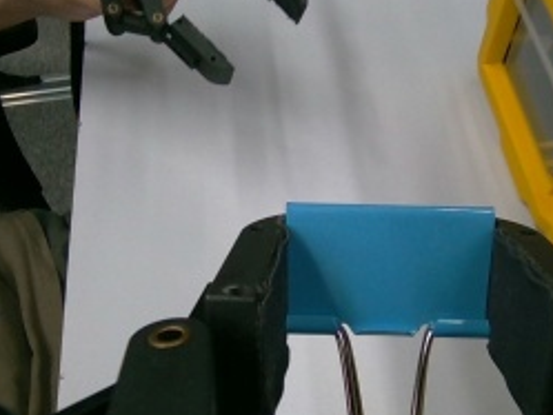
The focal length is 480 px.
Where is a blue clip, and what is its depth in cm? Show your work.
Pixel: (387, 262)
Edge pixels: (388, 332), (391, 206)
Apparent size = √((391 - 388)² + (332 - 206)²) = 126 px
True size ≈ 2.3 cm
Distance from the camera = focal length · true size / apparent size = 480 · 2.3 / 126 = 8.8 cm
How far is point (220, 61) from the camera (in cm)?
26.7
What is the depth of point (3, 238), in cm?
42.1
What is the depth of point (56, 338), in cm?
37.4
